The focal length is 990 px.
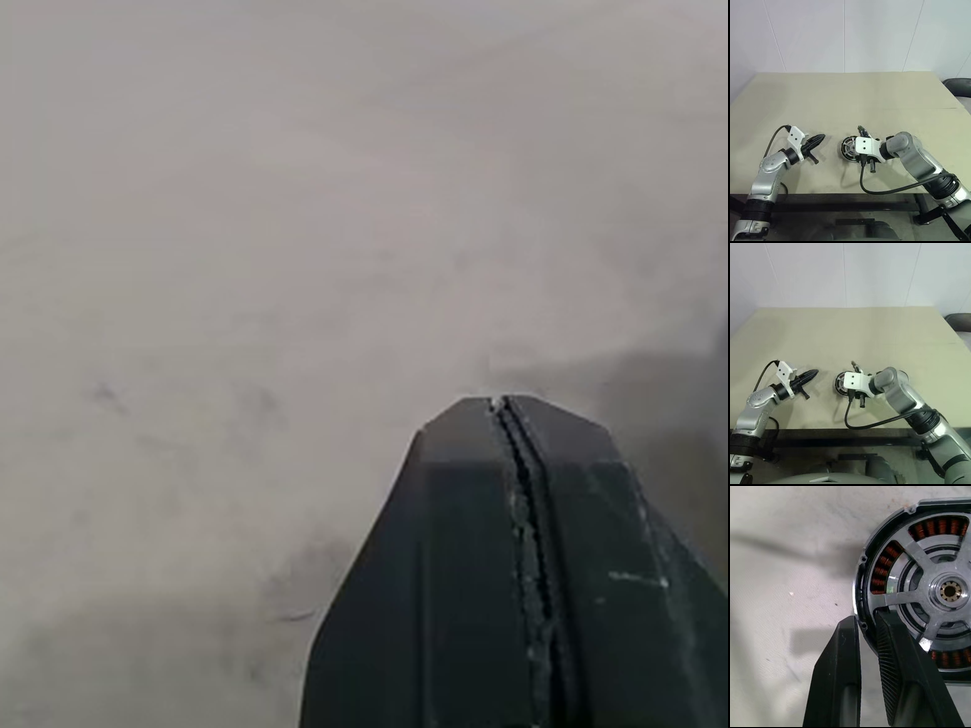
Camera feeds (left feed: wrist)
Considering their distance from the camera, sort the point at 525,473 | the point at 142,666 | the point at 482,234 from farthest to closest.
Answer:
the point at 482,234 → the point at 142,666 → the point at 525,473

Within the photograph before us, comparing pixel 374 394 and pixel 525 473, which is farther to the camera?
pixel 374 394

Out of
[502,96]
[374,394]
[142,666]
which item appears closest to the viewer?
[142,666]

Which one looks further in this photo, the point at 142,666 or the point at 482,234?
the point at 482,234

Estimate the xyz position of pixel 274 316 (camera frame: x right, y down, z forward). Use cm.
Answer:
(-2.1, -1.2, 24.2)

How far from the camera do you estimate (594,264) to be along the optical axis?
0.251m

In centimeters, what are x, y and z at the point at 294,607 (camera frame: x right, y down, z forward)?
(-1.2, 4.2, 17.2)

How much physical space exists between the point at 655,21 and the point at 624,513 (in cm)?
38.2

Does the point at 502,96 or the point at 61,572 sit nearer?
the point at 61,572

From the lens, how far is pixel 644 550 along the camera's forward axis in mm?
69

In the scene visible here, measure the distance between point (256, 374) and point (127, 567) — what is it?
0.059m

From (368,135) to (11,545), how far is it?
0.619 feet

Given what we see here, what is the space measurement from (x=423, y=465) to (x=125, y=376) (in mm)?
158

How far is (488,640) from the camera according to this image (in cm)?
6.3

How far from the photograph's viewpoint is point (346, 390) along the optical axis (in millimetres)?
218

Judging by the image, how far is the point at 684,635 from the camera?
6.3 centimetres

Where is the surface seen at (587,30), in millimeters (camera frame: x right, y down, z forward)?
(92, -137, 398)

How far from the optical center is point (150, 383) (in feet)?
0.735

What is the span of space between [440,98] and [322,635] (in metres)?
0.301

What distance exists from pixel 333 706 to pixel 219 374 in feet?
0.544

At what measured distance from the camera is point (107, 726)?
0.512ft

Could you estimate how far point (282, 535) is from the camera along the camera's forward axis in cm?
18.6

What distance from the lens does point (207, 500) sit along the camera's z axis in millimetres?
194
